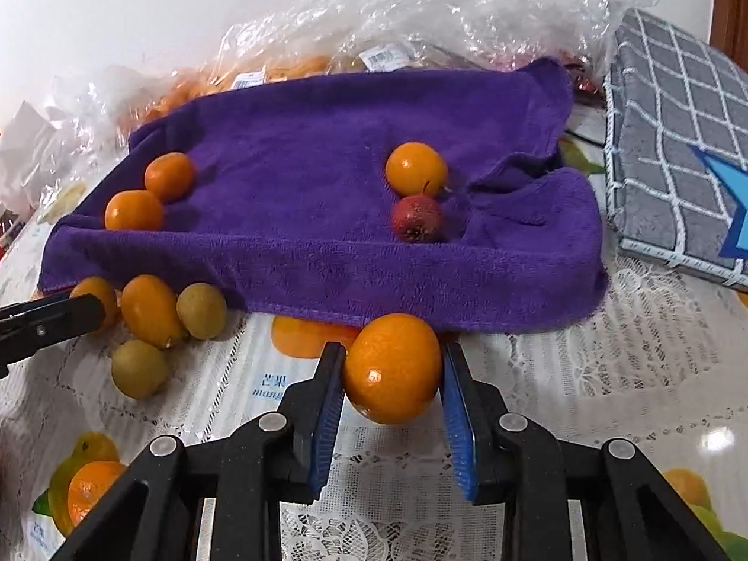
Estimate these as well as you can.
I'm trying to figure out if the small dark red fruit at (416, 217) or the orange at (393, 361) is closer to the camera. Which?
The orange is in front.

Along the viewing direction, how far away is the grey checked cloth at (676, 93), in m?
The depth is 0.209 m.

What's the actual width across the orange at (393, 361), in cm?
2.8 cm, roughly.

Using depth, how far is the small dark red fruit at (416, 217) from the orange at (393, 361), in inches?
That's roughly 3.0 in.

